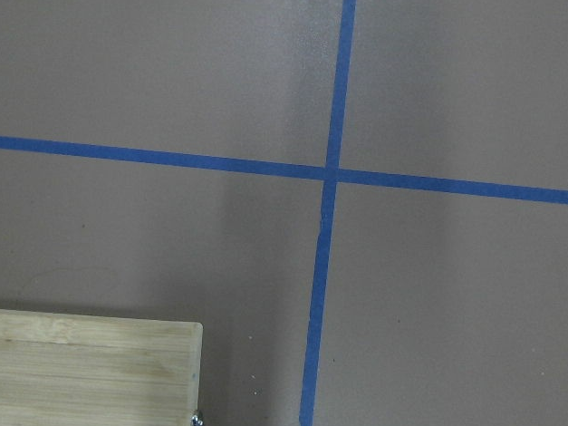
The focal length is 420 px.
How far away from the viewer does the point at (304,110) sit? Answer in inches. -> 13.0 in
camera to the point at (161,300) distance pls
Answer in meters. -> 0.321 m
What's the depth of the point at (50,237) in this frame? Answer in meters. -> 0.328 m
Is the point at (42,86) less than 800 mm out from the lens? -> Yes
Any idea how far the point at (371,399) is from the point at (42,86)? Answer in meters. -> 0.357 m
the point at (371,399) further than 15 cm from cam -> Yes
